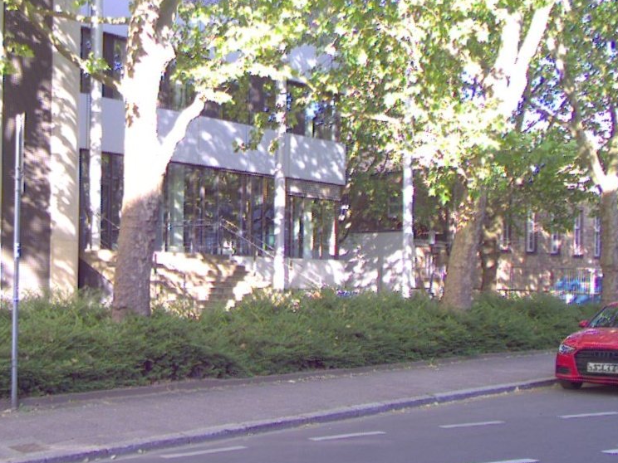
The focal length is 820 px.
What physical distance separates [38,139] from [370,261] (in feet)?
96.1

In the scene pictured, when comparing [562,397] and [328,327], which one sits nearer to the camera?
[562,397]

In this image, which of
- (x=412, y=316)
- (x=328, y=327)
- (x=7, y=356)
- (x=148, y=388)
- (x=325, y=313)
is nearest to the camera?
(x=7, y=356)

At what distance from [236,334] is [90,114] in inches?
404

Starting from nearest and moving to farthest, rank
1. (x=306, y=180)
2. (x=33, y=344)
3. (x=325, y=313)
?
(x=33, y=344) → (x=325, y=313) → (x=306, y=180)

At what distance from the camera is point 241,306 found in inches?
573

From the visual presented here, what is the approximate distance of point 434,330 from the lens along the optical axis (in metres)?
16.4

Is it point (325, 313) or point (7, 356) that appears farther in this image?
point (325, 313)

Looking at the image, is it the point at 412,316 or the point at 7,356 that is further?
the point at 412,316

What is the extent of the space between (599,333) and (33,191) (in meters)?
11.8

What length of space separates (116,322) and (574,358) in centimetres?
724

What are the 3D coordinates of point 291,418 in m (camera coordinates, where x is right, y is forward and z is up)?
(-0.21, 9.57, -2.07)

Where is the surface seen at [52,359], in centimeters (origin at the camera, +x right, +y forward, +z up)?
(-309, 963, -150)

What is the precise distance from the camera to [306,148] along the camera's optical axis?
34.0 metres

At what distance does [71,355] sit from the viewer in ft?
32.3

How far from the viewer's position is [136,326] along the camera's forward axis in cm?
1083

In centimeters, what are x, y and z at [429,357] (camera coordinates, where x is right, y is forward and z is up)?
(214, 1588, -223)

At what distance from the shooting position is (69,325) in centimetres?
1025

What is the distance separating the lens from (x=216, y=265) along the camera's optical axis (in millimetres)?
23067

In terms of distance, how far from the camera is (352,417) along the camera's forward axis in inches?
404

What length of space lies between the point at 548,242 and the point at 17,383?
51945mm

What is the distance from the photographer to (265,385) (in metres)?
11.7

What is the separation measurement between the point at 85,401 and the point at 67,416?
88 cm
